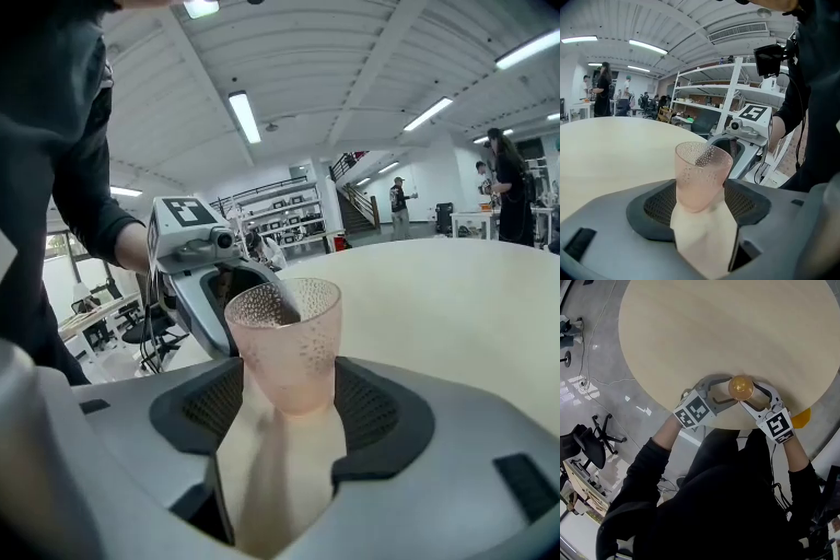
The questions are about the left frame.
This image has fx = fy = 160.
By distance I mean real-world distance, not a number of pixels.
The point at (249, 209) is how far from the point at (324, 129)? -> Around 2.54 meters
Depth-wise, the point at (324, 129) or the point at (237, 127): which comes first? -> The point at (237, 127)
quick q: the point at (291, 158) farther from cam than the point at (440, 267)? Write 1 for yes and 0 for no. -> 1
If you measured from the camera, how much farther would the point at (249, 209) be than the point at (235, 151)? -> Around 0.88 meters
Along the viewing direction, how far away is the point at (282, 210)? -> Around 3.64 meters
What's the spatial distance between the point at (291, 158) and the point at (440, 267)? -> Around 4.47 meters
